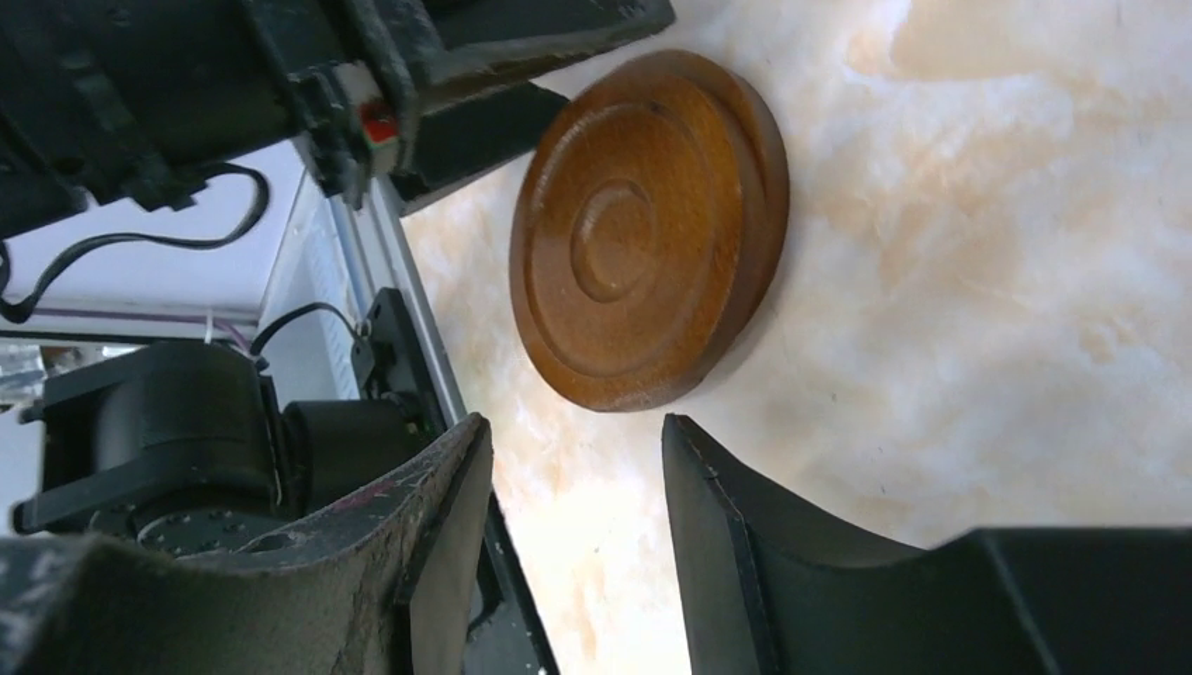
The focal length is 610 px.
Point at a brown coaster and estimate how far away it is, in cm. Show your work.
Pixel: (655, 189)
Opposite edges: (574, 401), (717, 66)
Apparent size = sqrt((717 - 574)^2 + (401 - 66)^2) = 364 px
Physical size ≈ 11.6 cm
Depth = focal length * physical size / apparent size = 610 * 11.6 / 364 = 19.4 cm
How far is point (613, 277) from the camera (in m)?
0.200
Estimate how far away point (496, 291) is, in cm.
28.8
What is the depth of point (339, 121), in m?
0.142
